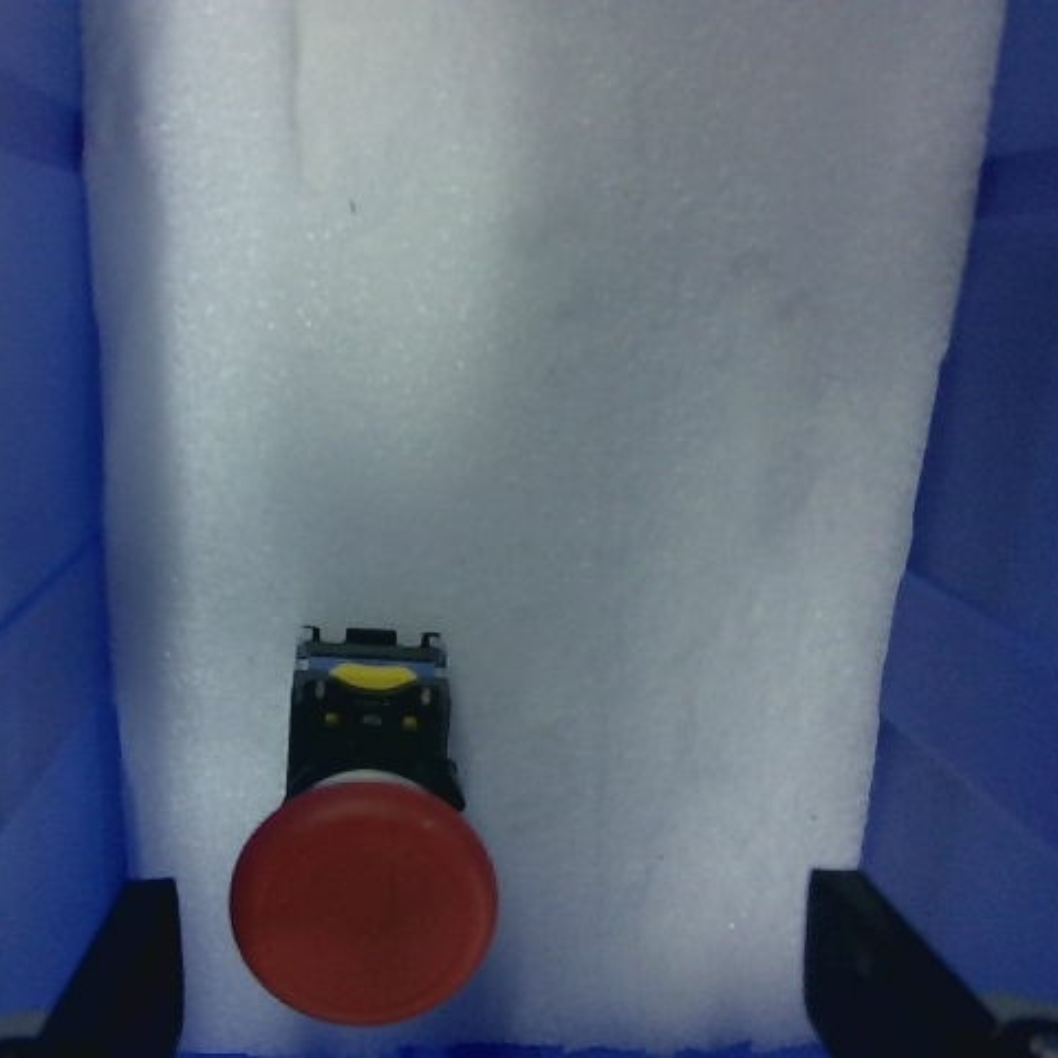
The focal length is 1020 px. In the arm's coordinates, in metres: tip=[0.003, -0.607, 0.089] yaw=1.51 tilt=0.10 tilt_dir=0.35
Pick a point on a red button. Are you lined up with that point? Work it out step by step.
Red button: pixel (362, 904)
Where the gripper would land: (484, 899)
Offset right in the image ≈ -0.019 m
Offset up in the image ≈ 0.008 m
Image right, in the arm's axes = (cos(yaw), sin(yaw)) = (cos(1.51), sin(1.51)) = (0.061, 0.998)
Image up, in the arm's axes = (-sin(yaw), cos(yaw)) = (-0.998, 0.061)
Move = offset right × image right + offset up × image up = -0.019 × (0.061, 0.998) + 0.008 × (-0.998, 0.061) = (-0.009, -0.018) m
Target = tip + move = (0.003, -0.607) + (-0.009, -0.018) = (-0.006, -0.625) m
Distance to move = √((-0.009)² + (-0.018)²) = 0.02012 m
Lined up (within 0.02 m)? 0.02012 ≥ 0.02, so no
